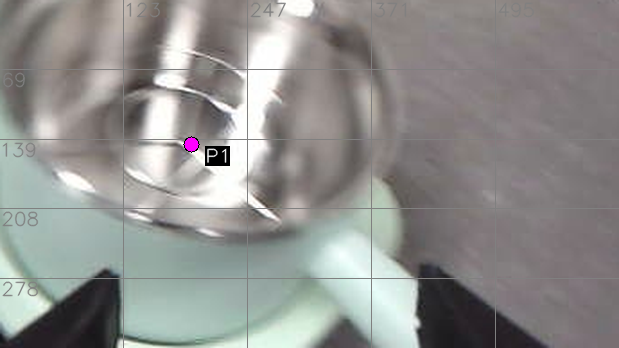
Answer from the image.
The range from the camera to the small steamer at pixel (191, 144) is 35 cm.
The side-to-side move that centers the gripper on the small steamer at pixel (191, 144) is 3 cm left.
